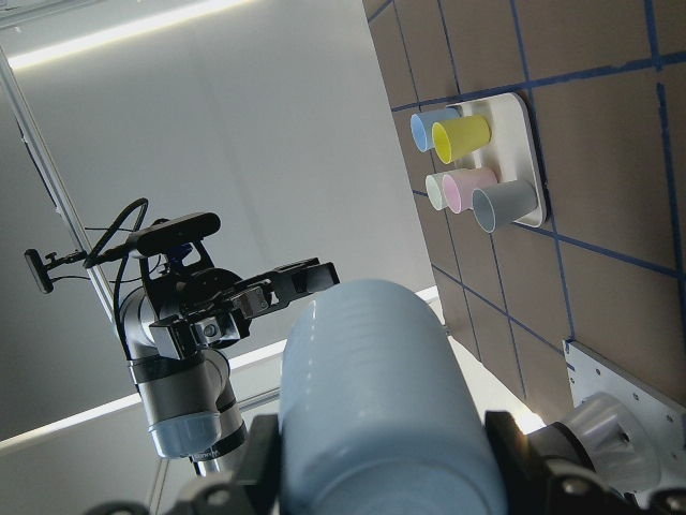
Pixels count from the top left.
Input: The spot at pixel column 351, row 335 closer than the spot at pixel column 468, row 449?
Output: No
Input: Of the spot at pixel column 429, row 98 and the spot at pixel column 153, row 386, which is a longer way from the camera?
Output: The spot at pixel column 429, row 98
Input: Between the spot at pixel column 131, row 321 and the spot at pixel column 351, row 335, what's the distance, in inches? Roughly is fine.
Output: ~17 inches
Input: Please report the distance between the lens and the spot at pixel column 292, row 409. Use inches. Roughly is fine.
Output: ~6 inches
Input: Tell me whether the spot at pixel column 264, row 297 is closer to the camera than the spot at pixel column 131, row 321.
Output: Yes
Input: How far is the spot at pixel column 264, row 297 away from the spot at pixel column 153, row 386, in inches? Roughly is fine.
Output: ~8 inches
